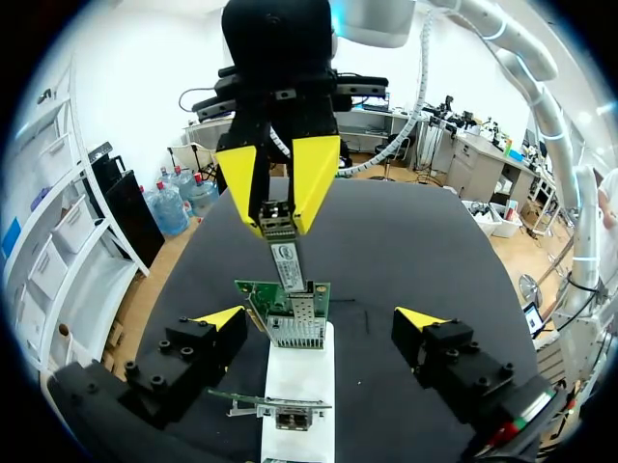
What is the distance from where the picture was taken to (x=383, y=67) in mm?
1846

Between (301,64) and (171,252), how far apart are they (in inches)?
68.09

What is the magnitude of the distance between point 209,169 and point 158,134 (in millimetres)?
784

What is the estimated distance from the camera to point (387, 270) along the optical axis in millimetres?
321

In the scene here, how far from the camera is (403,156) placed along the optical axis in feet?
5.82

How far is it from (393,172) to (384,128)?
62.1 cm

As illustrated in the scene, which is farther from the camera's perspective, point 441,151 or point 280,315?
point 441,151

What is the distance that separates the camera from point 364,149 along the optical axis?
8.326ft

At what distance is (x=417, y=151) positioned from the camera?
7.185ft

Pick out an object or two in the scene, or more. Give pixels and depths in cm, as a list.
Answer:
- slim optical module (285, 259): 10.6 cm
- network port (294, 328): 17.0 cm

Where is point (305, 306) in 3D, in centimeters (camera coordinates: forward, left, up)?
(14.1, 0.9, -5.1)

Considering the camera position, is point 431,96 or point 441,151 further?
point 431,96

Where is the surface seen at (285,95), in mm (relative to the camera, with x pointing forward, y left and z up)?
(116, 23, 98)

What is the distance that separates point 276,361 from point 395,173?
2.47m

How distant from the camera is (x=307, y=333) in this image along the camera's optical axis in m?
0.18

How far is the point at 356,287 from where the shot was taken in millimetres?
298

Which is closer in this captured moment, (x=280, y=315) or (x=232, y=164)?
(x=232, y=164)

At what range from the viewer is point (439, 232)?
0.39 m
